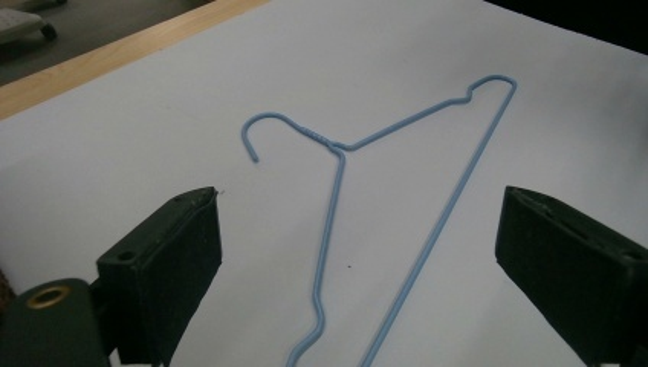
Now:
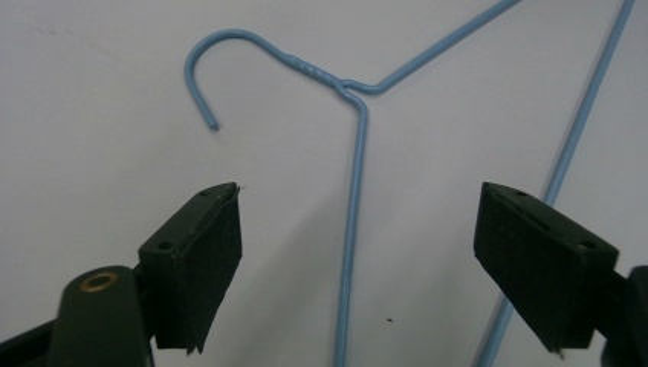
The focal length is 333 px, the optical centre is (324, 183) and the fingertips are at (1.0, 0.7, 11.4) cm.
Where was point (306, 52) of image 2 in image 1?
[313, 127]
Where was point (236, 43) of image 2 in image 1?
[272, 120]
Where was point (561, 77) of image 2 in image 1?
[459, 150]
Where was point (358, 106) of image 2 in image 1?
[340, 155]
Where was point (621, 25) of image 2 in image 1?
[493, 128]
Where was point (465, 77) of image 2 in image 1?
[404, 146]
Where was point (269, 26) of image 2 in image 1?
[292, 112]
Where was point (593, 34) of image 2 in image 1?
[478, 131]
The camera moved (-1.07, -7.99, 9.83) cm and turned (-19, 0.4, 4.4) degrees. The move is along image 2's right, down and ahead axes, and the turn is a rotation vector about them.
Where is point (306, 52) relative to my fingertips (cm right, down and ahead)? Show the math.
Same point in image 1: (313, 127)
Lens distortion: small
With the camera's turn undone = (313, 127) rotated by (19, -0.4, -4.4) degrees = (300, 3)
Disparity in y = 3 - 52 = -49 px
Pixels from centre = 3 - 183 = -180 px
Depth = (focal length × move down - pixels from centre × move ahead) / disparity = (333 × (-7.99) - (-180) × 9.83) / (-49) = (-2660.67 - (-1769.4)) / (-49) = -891.27 / (-49) = 18.2 cm
Right of the camera = (x - centre x) × depth / focal length = (306 - 324) × 18.2 / 333 = -1.0 cm
Down from the camera = (y - centre y) × depth / focal length = (52 - 183) × 18.2 / 333 = -7.2 cm
Offset = (right, down, depth) - fingertips = (-1.0, -7.2, 18.2) - (1.0, 0.7, 11.4) = (-2.0, -7.9, 6.8) cm
Would closing now pinch that exact spot? no
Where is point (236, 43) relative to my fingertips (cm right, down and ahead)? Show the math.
Same point in image 1: (272, 120)
Lens distortion: small
With the camera's turn undone = (272, 120) rotated by (19, -0.4, -4.4) degrees = (253, -2)
Disparity in y = -2 - 43 = -45 px
Pixels from centre = -2 - 183 = -185 px
Depth = (focal length × move down - pixels from centre × move ahead) / disparity = (333 × (-7.99) - (-185) × 9.83) / (-45) = (-2660.67 - (-1818.55)) / (-45) = -842.12 / (-45) = 18.7 cm
Right of the camera = (x - centre x) × depth / focal length = (236 - 324) × 18.7 / 333 = -4.9 cm
Down from the camera = (y - centre y) × depth / focal length = (43 - 183) × 18.7 / 333 = -7.9 cm
Offset = (right, down, depth) - fingertips = (-4.9, -7.9, 18.7) - (1.0, 0.7, 11.4) = (-5.9, -8.6, 7.3) cm
Would closing now pinch that exact spot? no
